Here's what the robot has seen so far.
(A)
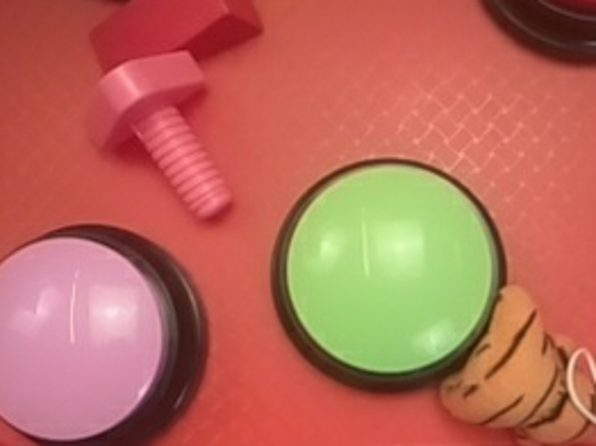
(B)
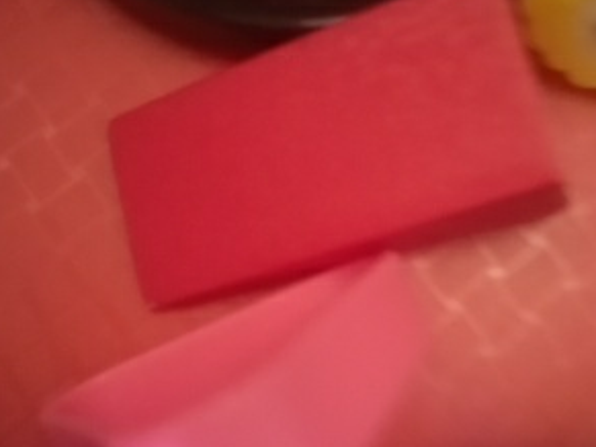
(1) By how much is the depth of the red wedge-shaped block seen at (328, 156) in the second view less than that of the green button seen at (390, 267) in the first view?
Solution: 6.7 inches
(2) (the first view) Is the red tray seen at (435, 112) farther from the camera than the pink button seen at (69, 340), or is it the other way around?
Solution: the red tray
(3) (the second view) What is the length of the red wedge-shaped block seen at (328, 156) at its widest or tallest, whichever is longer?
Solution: about 2.3 inches
